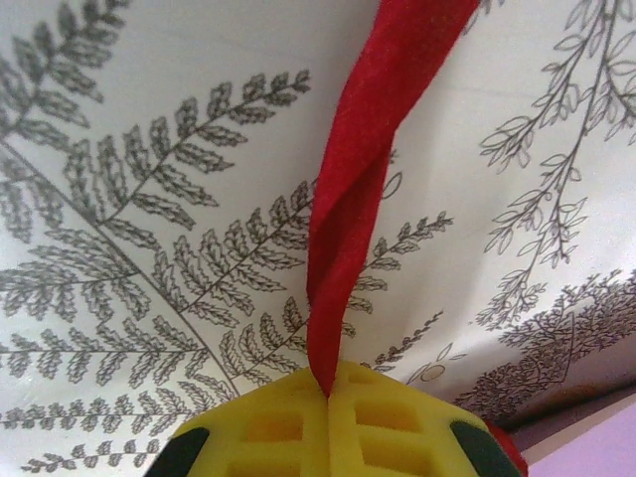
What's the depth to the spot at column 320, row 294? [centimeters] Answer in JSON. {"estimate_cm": 6.8}
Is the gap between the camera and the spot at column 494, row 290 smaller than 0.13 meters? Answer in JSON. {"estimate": true}
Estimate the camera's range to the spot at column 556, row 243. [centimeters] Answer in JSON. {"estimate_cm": 8.5}
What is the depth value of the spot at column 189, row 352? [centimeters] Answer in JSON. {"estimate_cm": 7.5}
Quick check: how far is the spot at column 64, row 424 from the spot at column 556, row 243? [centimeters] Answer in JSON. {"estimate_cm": 11.2}
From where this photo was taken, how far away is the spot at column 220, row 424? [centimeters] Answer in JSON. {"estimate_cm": 6.5}
